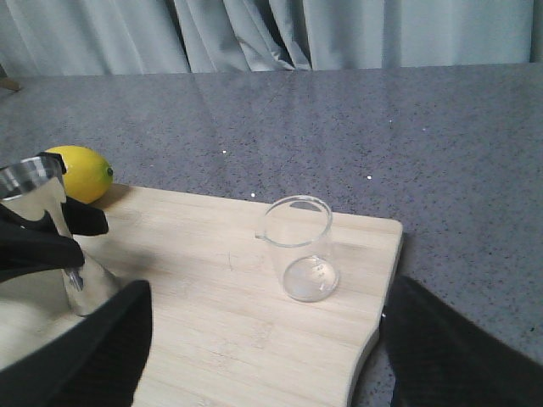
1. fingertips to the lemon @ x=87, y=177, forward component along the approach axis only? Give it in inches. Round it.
about 11 in
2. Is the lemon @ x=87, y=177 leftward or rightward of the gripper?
left
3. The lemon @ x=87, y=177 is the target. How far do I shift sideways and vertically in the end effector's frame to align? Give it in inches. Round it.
left by 7 in, down by 2 in
